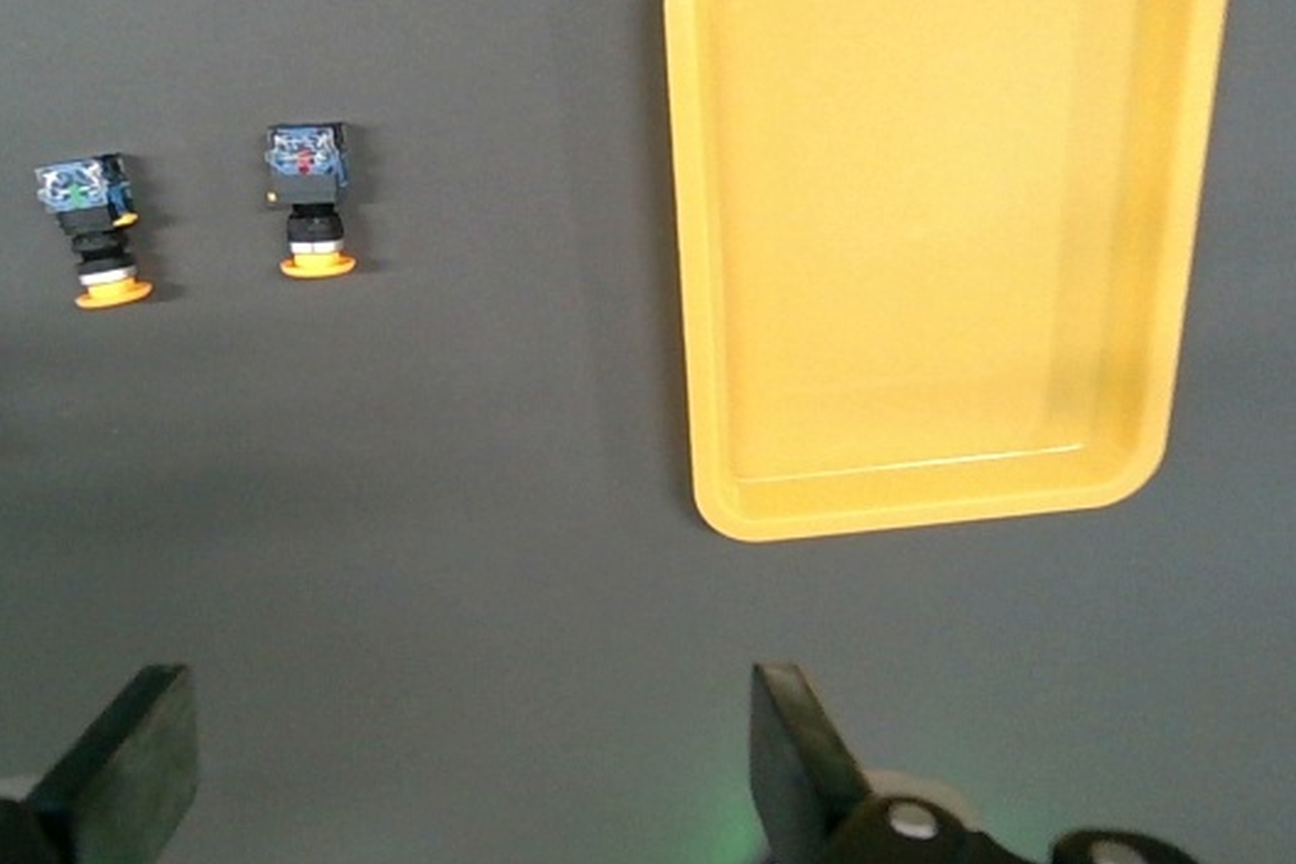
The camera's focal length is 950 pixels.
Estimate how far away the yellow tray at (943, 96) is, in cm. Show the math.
True span ≈ 26.5 cm
Edge pixels: (677, 221), (1199, 189)
Apparent span = √((1199 - 677)² + (221 - 189)²) = 523 px
Distance = focal length × true span / apparent span = 950 × 26.5 / 523 = 48.1 cm
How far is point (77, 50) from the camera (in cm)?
49.0
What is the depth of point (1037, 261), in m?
0.516
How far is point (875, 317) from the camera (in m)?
0.528
